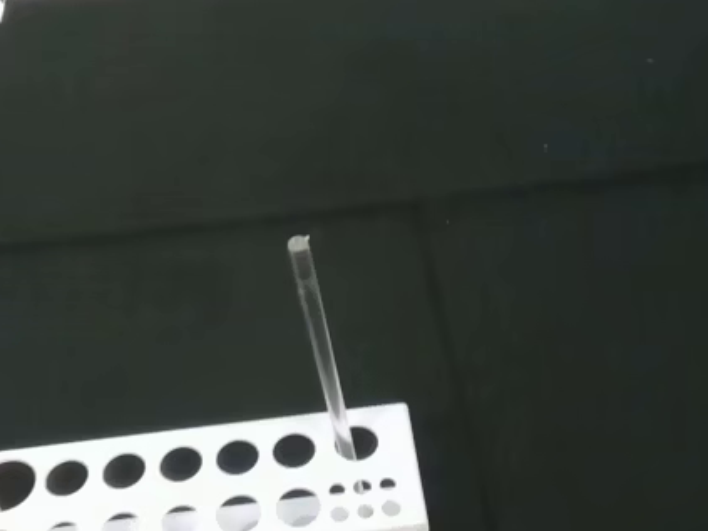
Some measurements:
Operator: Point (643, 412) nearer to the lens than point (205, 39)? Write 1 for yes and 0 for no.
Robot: 1
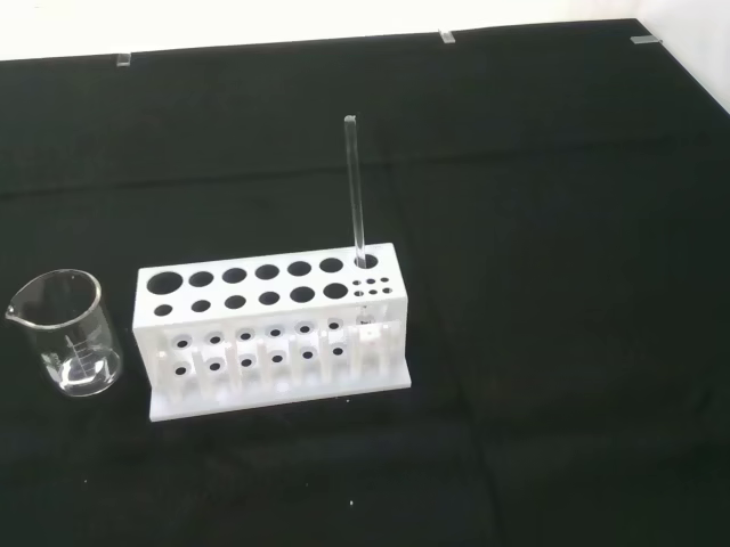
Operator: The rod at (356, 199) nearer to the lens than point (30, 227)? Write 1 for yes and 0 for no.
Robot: 1
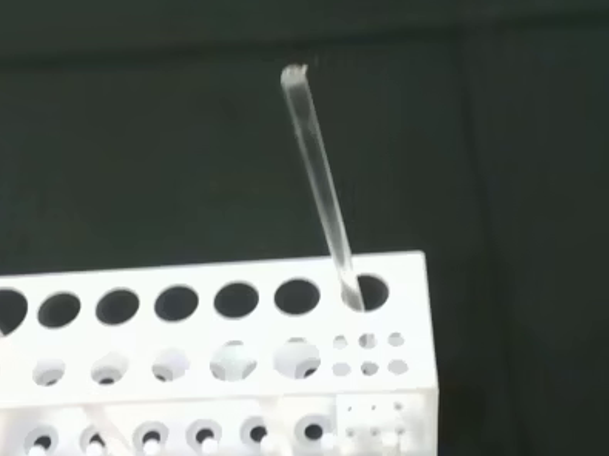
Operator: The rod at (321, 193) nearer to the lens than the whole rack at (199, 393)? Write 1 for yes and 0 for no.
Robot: 1
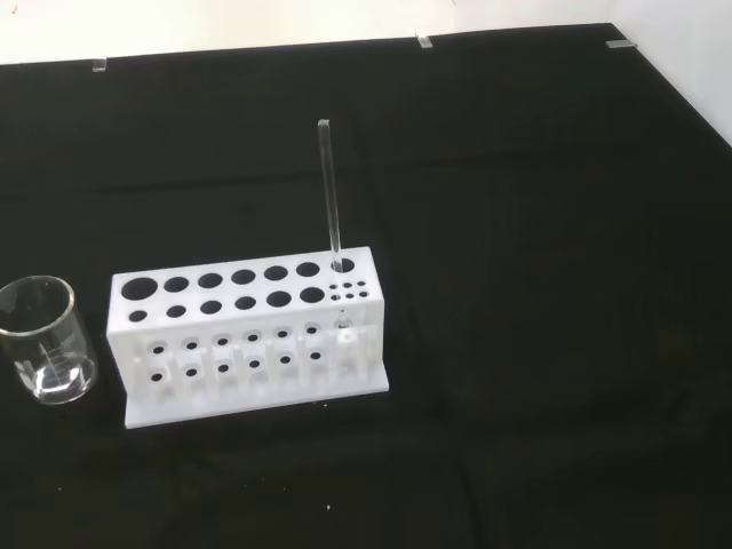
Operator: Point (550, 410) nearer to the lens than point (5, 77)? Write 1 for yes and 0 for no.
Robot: 1
